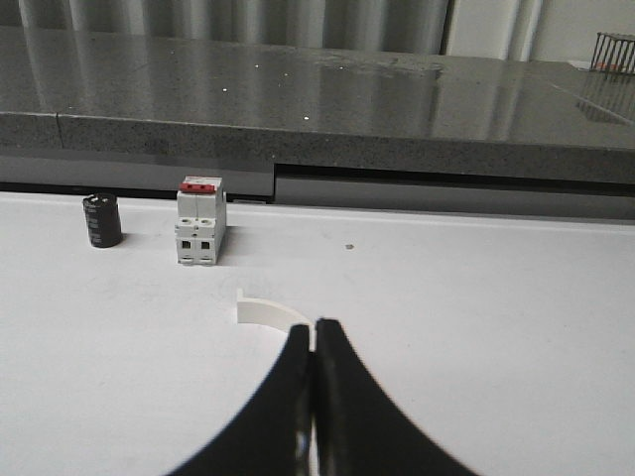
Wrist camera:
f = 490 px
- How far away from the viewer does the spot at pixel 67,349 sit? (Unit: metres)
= 0.360
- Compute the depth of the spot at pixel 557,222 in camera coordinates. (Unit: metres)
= 0.603
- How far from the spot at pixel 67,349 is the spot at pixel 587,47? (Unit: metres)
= 1.259
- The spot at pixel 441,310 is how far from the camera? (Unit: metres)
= 0.430
